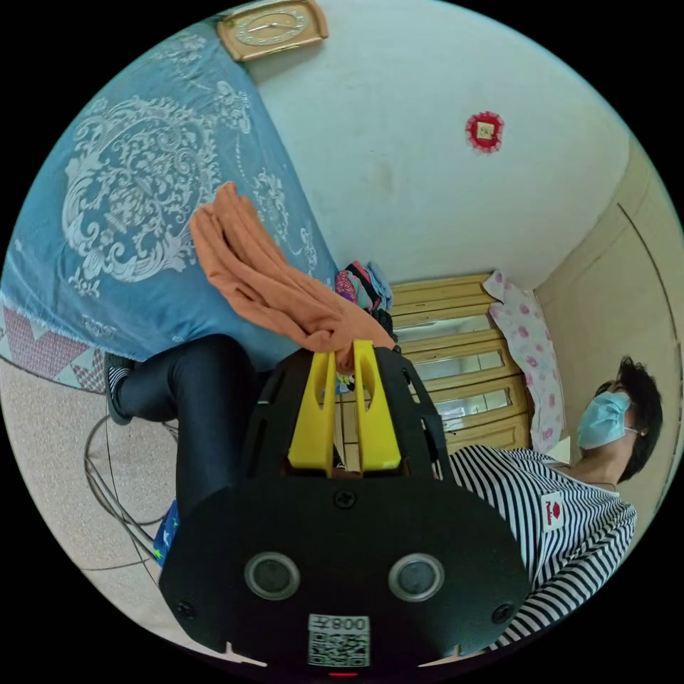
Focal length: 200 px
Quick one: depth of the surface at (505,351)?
Approx. 1614 millimetres
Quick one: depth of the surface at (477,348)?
Approx. 1692 millimetres
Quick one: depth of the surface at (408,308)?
Approx. 1920 millimetres
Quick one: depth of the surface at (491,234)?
Approx. 1319 millimetres
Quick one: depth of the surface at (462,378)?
Approx. 1674 millimetres
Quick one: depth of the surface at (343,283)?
Approx. 1559 millimetres
